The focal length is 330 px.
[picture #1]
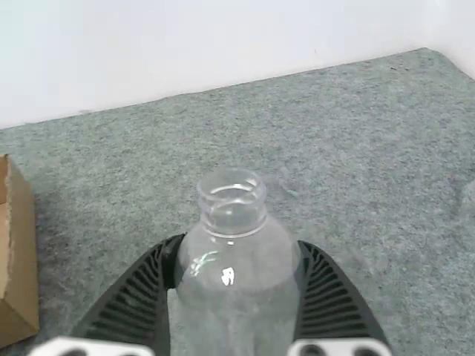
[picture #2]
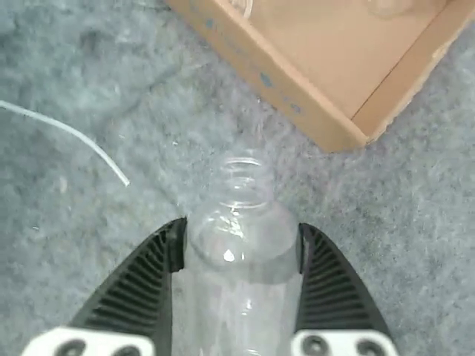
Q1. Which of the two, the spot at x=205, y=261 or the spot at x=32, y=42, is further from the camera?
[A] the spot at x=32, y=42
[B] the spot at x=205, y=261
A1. A

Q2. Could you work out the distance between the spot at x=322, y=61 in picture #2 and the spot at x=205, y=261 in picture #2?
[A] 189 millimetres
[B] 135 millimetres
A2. A

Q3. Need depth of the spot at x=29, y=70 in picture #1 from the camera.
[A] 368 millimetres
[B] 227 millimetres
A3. A

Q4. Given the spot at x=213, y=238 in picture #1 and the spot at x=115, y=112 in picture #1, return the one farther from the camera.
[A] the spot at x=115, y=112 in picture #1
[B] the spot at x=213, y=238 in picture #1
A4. A

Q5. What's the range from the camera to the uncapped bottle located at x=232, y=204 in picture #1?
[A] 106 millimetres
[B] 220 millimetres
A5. A

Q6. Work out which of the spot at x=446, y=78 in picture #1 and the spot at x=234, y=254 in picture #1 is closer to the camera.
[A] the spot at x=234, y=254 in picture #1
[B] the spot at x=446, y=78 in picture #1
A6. A

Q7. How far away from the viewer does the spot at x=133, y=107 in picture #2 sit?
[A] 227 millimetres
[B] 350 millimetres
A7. A

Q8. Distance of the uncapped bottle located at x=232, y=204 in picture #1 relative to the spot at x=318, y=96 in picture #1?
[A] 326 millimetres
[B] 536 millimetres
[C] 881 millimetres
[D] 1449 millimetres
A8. A

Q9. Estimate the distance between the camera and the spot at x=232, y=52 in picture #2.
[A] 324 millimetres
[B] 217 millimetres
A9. B

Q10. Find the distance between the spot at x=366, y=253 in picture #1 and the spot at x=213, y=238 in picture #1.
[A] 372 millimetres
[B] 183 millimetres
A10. B

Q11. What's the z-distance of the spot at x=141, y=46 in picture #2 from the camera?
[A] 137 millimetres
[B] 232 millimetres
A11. B

